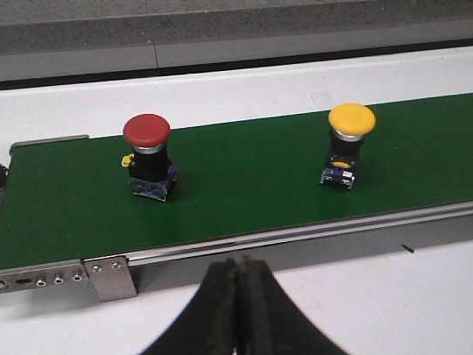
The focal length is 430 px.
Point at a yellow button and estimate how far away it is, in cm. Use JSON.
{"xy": [350, 118], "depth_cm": 35.8}
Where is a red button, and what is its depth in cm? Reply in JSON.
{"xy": [147, 131], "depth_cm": 34.9}
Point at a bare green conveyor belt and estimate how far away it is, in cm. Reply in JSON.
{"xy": [445, 149], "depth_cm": 43.8}
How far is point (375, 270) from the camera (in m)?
0.43
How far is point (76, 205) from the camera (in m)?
0.39
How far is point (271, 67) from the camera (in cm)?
65.7
